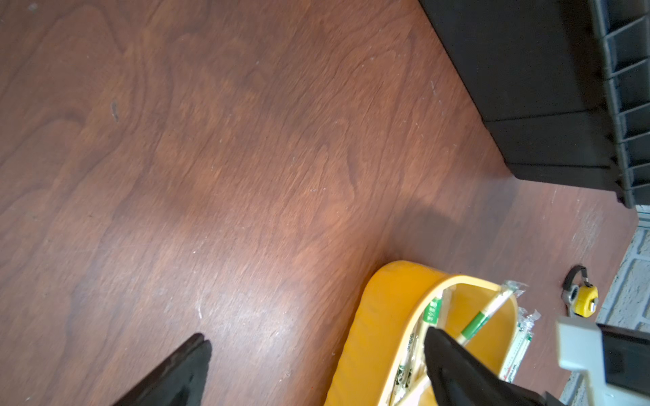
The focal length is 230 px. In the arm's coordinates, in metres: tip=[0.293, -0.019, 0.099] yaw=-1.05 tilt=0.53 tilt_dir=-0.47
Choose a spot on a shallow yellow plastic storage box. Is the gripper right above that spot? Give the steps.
Shallow yellow plastic storage box: pixel (405, 285)
Spot straight below the gripper: (270, 258)
Offset right in the picture ≈ 0.094 m
Offset up in the picture ≈ -0.023 m
Picture right, in the arm's axes = (cos(yaw), sin(yaw)) = (cos(-1.05), sin(-1.05)) = (0.498, -0.867)
Picture up, in the arm's axes = (-sin(yaw), cos(yaw)) = (0.867, 0.498)
Move = offset right × picture right + offset up × picture up = 0.094 × (0.498, -0.867) + (-0.023) × (0.867, 0.498) = (0.027, -0.093) m
New position = tip + move = (0.293, -0.019) + (0.027, -0.093) = (0.320, -0.112) m
Length of the move = √(0.027² + (-0.093)²) = 0.097 m
Lined up (within 0.02 m)? 0.097 ≥ 0.02, so no
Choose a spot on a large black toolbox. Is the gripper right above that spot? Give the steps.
Large black toolbox: pixel (551, 64)
Spot straight below the gripper: (270, 258)
Offset right in the picture ≈ 0.188 m
Offset up in the picture ≈ 0.129 m
Picture right, in the arm's axes = (cos(yaw), sin(yaw)) = (cos(-1.05), sin(-1.05)) = (0.498, -0.867)
Picture up, in the arm's axes = (-sin(yaw), cos(yaw)) = (0.867, 0.498)
Move = offset right × picture right + offset up × picture up = 0.188 × (0.498, -0.867) + 0.129 × (0.867, 0.498) = (0.205, -0.099) m
New position = tip + move = (0.293, -0.019) + (0.205, -0.099) = (0.498, -0.118) m
Length of the move = √(0.205² + (-0.099)²) = 0.228 m
Lined up (within 0.02 m)? 0.228 ≥ 0.02, so no
